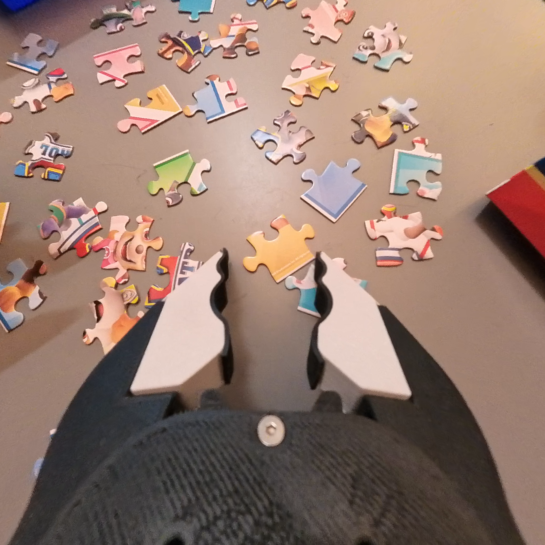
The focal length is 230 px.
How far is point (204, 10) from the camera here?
21.1 cm

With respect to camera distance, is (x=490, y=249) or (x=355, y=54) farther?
(x=355, y=54)

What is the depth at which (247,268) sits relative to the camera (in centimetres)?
15.7

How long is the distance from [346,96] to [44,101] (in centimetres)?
25.8

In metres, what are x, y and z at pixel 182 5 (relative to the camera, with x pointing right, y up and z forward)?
(-0.084, 0.249, 0.214)

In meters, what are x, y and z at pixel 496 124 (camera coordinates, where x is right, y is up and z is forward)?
(0.170, 0.112, 0.173)

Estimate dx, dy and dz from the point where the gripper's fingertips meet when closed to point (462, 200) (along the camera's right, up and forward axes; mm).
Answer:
(135, 37, 9)

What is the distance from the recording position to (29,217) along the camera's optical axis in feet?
0.57

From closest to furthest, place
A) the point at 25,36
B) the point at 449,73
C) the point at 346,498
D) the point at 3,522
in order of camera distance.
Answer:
1. the point at 346,498
2. the point at 3,522
3. the point at 449,73
4. the point at 25,36

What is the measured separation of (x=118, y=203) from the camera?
0.571ft

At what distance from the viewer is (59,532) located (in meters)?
0.04

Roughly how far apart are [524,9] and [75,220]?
0.41 metres

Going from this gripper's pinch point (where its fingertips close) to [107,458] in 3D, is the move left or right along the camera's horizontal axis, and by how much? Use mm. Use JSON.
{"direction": "left", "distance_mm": 35}

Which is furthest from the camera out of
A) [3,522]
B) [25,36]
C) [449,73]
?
[25,36]

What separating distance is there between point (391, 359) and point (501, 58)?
27.6 centimetres

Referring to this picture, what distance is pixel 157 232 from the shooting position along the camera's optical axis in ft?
0.55

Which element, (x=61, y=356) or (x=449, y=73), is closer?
(x=61, y=356)

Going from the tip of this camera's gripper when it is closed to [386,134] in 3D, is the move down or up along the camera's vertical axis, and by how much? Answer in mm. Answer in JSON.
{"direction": "up", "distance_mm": 91}

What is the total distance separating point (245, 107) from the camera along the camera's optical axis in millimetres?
187

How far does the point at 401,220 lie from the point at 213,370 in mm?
155

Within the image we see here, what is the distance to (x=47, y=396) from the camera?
0.14 metres

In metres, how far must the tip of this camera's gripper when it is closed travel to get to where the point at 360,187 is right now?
0.08

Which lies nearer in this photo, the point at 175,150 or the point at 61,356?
the point at 61,356

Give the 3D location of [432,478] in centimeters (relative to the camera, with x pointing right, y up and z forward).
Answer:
(3.0, -3.9, 4.3)

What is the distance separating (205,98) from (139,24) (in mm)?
110

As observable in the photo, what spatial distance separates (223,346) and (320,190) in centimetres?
13.5

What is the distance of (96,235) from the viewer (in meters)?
0.17
